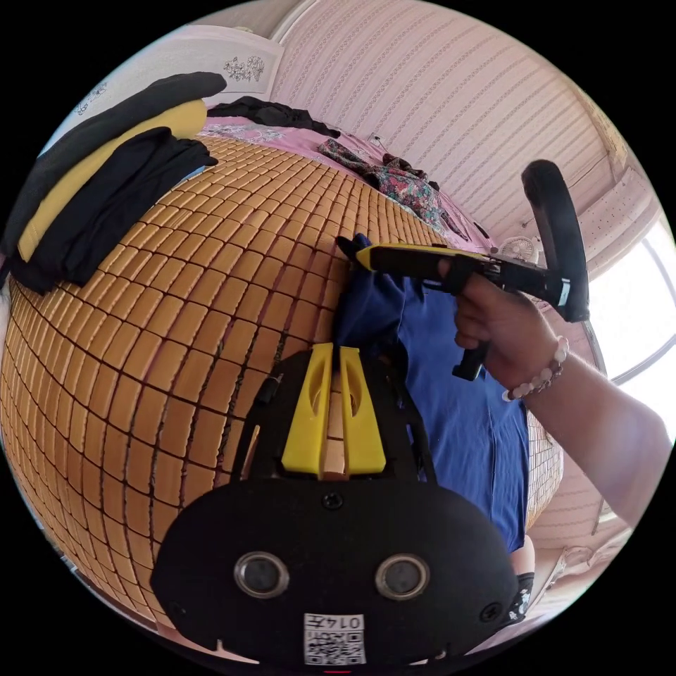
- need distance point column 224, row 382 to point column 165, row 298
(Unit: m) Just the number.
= 0.087
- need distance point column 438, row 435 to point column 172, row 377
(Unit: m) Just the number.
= 0.240
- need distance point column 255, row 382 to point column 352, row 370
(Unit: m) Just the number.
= 0.071
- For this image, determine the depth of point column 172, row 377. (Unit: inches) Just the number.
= 4.0
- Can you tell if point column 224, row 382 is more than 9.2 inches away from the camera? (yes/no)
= no
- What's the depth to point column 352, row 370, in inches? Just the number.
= 4.0
